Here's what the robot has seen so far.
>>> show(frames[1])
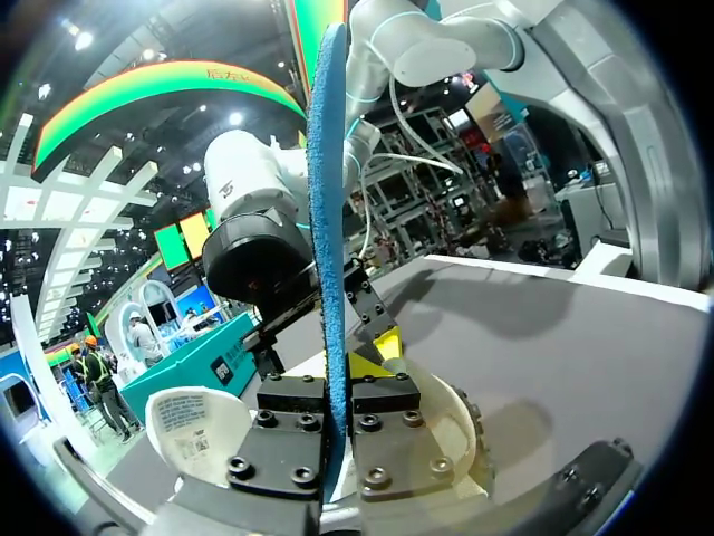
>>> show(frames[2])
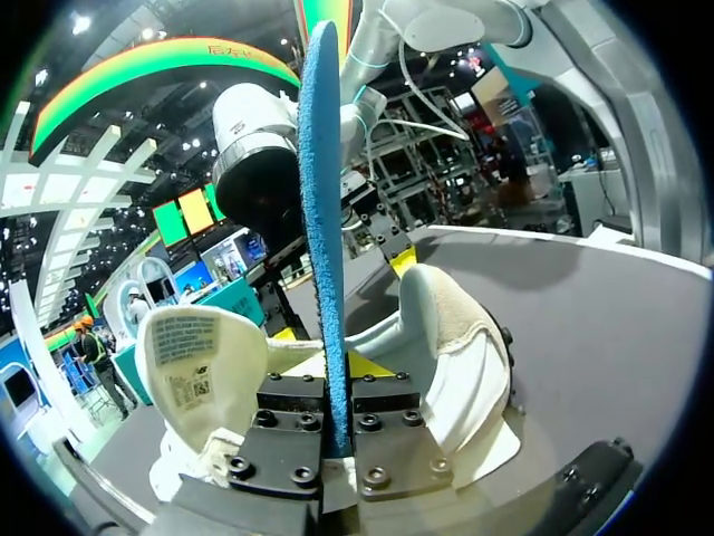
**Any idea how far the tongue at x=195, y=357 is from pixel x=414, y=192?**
2.36 m.

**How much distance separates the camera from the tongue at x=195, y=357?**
0.09 m.

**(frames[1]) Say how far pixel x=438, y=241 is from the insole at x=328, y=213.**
2.57 m.

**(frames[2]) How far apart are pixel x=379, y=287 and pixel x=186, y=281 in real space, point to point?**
6.34 m.

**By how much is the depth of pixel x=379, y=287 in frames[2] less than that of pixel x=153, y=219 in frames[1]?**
4.52 m.

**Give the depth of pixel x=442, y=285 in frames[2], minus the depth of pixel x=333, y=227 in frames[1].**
0.03 m.

